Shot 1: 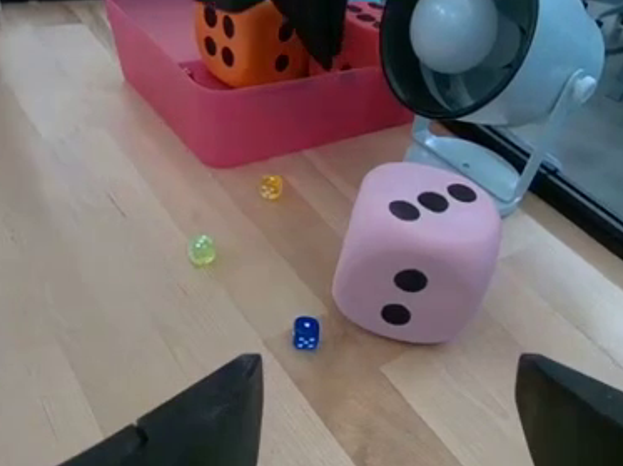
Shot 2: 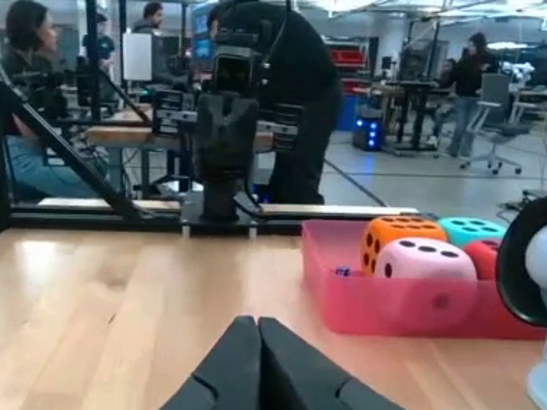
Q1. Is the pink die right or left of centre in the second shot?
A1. right

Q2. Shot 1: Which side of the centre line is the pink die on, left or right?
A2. right

